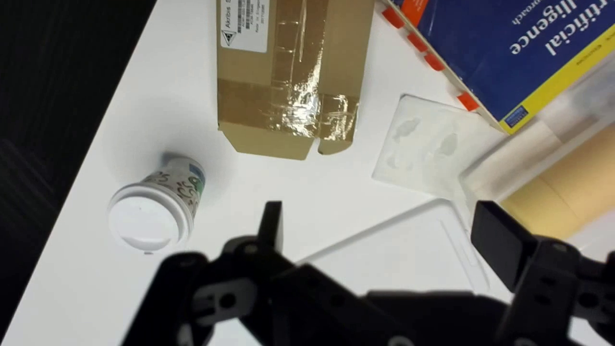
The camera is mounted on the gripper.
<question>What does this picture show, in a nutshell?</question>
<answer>It shows a robot gripper's view of a white tabletop scattered with a cup, a cardboard package, a book and some other items.</answer>
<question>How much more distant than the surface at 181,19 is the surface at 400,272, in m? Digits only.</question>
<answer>0.153</answer>
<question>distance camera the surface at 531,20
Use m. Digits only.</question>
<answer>0.381</answer>
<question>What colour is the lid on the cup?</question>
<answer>White</answer>
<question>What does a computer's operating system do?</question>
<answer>It manages the computer's hardware and lets other programs run on it.</answer>
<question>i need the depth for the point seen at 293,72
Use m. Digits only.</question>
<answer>0.382</answer>
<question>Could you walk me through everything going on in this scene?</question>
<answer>A white table seen from above holds several everyday items, including a lidded paper cup, a cardboard package, and a book. Some clear plastic packaging and a rolled item lie on the right. Black gripper parts reach in from the bottom edge, and the area beyond the table on the left is dark.</answer>
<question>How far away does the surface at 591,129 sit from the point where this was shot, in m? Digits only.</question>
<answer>0.455</answer>
